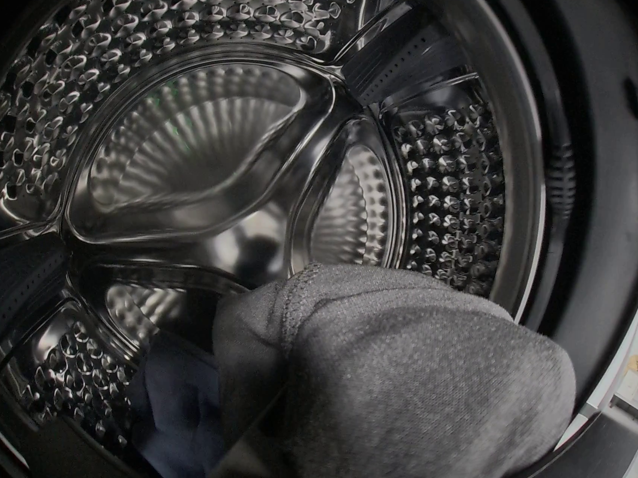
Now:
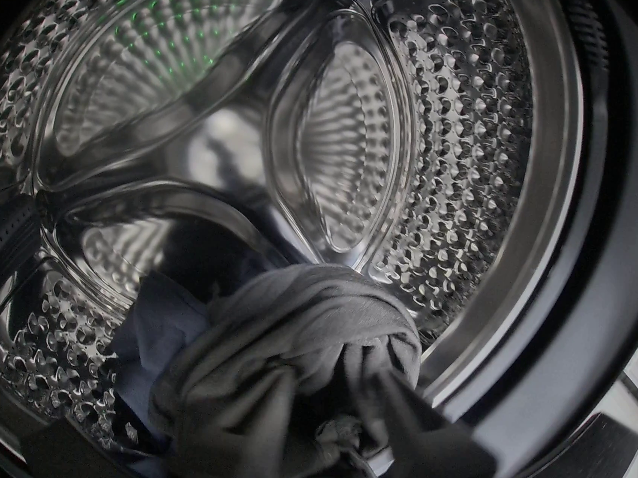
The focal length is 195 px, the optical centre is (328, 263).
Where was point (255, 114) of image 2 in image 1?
[280, 219]
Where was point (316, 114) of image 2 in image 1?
[329, 216]
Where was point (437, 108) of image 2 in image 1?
[428, 204]
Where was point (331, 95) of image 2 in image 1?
[341, 199]
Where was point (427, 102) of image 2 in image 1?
[420, 198]
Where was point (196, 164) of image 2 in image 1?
[227, 255]
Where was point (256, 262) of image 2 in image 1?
hidden
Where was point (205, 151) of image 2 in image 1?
[235, 245]
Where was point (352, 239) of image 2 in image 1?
hidden
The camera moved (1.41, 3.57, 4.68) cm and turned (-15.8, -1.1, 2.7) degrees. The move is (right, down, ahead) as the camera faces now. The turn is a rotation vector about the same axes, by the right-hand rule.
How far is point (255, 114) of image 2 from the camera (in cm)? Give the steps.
Same point in image 1: (280, 219)
Lens distortion: too large to triangulate
Depth ≈ 15.0 cm
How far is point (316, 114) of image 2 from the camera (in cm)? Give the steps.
Same point in image 1: (329, 216)
Lens distortion: too large to triangulate
Depth ≈ 18.4 cm
